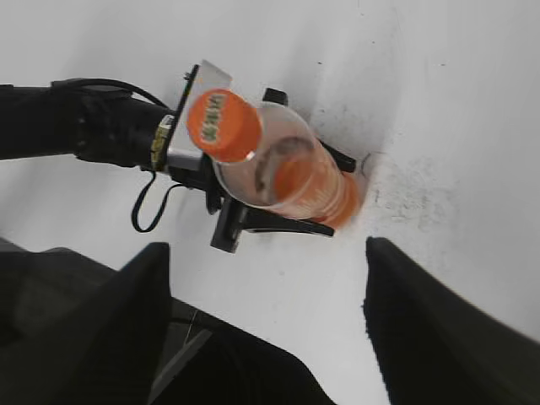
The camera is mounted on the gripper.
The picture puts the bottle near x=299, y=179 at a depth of 22 centimetres.
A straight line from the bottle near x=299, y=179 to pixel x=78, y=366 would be 16 centimetres long.
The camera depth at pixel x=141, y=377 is 10 centimetres.
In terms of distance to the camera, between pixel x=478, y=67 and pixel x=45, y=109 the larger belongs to pixel x=478, y=67.
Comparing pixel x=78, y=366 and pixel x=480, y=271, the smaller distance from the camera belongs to pixel x=78, y=366.
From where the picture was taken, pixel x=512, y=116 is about 35 centimetres away.
